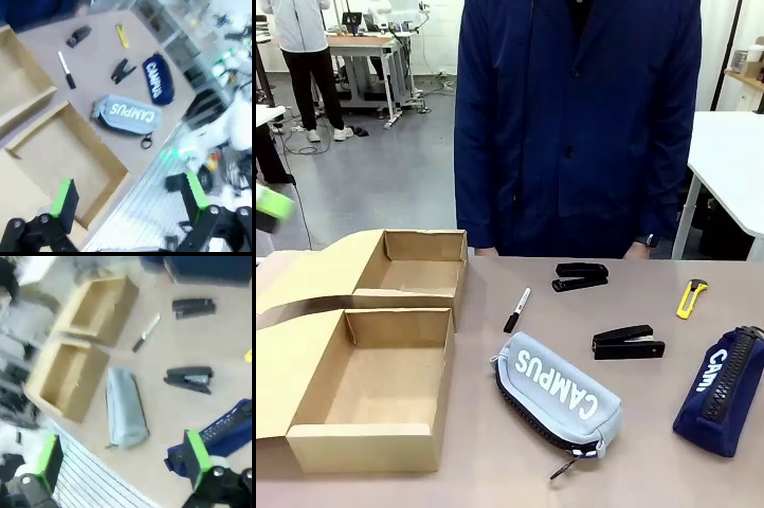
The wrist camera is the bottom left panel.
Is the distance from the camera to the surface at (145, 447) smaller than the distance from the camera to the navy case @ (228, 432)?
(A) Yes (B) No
(B)
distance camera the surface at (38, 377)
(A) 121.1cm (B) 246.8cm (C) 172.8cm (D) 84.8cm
(D)
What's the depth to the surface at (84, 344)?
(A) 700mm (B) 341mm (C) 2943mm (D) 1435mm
(A)
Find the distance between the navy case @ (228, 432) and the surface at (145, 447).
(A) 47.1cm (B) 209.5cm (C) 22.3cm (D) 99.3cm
(C)
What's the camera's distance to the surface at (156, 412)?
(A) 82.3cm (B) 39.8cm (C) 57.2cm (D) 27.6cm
(C)
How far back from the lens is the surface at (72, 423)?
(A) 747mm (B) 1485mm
(A)
